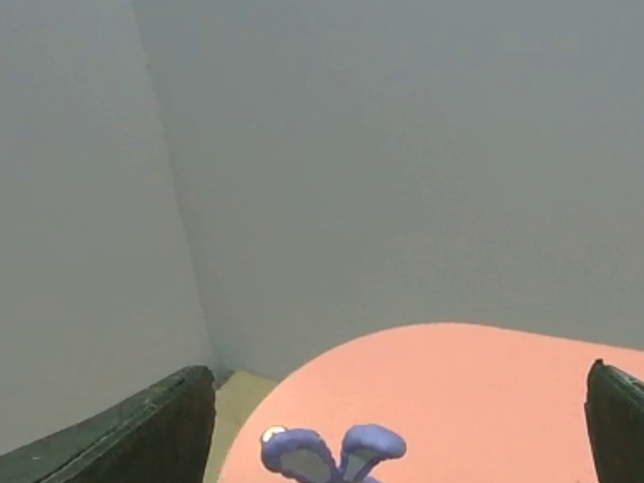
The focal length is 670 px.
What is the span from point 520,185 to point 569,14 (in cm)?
14.4

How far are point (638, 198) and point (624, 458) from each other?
46.1 centimetres

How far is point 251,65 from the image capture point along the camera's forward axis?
64.7cm

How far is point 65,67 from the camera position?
2.069 ft

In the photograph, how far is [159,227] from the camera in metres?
0.77

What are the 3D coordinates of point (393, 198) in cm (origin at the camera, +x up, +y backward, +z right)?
(4.0, -63.9, 6.9)

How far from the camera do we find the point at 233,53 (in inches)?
25.66

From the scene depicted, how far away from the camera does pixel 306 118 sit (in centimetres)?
64.4

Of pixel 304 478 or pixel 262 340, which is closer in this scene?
pixel 304 478

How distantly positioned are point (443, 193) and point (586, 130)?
14.2 centimetres

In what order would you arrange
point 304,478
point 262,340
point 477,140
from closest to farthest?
point 304,478 < point 477,140 < point 262,340

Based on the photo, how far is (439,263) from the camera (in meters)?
0.65

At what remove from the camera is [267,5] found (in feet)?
2.00

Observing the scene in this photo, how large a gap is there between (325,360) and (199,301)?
55.3cm

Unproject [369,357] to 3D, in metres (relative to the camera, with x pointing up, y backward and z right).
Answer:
(-0.054, -0.312, 0.023)

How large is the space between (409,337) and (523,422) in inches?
2.89

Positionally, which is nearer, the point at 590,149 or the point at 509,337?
the point at 509,337

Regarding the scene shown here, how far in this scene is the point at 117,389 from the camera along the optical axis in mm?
746

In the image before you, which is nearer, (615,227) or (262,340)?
(615,227)

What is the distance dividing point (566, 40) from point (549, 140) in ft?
0.26

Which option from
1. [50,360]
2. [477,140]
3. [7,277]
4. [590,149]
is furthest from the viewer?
[50,360]

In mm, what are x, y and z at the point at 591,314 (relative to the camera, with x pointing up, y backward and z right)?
(-67, -592, 248)

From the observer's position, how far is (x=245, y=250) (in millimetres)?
769
